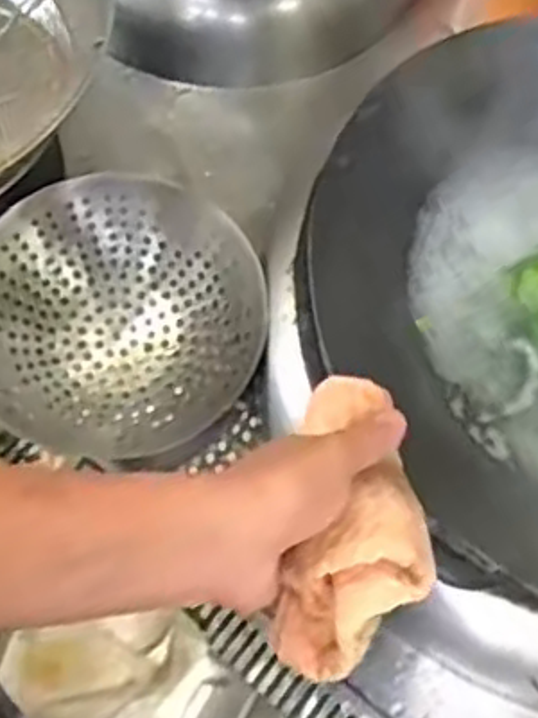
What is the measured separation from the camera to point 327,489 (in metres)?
0.482

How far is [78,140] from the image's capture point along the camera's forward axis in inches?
36.48

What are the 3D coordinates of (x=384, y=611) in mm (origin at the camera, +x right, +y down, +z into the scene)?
(55, 119, 509)

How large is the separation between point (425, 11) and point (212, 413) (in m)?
0.466

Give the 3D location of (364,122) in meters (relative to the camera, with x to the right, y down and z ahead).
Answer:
(0.066, -0.161, 0.684)

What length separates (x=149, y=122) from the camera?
0.930 meters

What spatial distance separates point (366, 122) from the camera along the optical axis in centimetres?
68.5

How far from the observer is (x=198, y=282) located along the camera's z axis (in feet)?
2.671

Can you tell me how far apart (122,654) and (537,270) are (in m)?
0.378

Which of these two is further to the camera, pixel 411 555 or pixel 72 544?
pixel 411 555

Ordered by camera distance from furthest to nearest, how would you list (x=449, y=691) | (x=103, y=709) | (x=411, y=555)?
(x=449, y=691) → (x=103, y=709) → (x=411, y=555)

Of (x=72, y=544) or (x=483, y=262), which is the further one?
(x=483, y=262)

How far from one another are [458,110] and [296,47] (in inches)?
11.50

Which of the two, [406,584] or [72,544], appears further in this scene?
[406,584]

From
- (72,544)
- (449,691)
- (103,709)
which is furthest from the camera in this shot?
(449,691)

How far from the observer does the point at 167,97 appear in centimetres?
91.5

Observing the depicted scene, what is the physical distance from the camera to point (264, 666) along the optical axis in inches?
29.53

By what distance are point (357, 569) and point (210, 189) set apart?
0.466 m

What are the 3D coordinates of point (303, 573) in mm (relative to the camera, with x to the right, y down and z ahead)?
(17, 103, 515)

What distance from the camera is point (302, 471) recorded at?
47.4 centimetres

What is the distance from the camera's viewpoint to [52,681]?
2.181 ft

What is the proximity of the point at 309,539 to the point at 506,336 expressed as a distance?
0.266 m

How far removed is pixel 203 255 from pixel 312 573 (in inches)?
13.97
